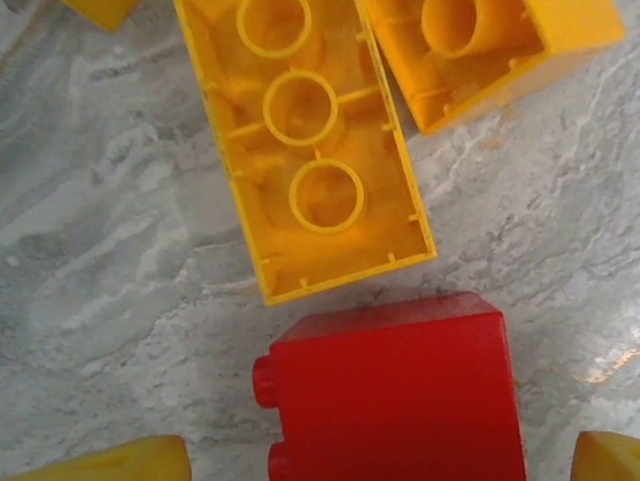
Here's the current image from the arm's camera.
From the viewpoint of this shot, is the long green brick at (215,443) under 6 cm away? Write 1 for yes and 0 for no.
No long green brick in view, so I can't say.
Pixel (560,470) is how far from the camera? Measure in centimetres. No need to be exact.
Approximately 11 cm.
Locate a long yellow lego and estimate the distance from the camera (centimetres).
(303,117), 10 cm
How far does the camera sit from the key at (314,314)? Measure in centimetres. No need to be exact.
This image doesn't seem to have a key in it.
Where in the image do you see a red lego, and how far from the camera (in centimetres)?
(397,426), 9 cm
How long would a straight line from pixel (403,203) to pixel (103,116) be? Measure in centimetres. No need to be exact.
7 cm
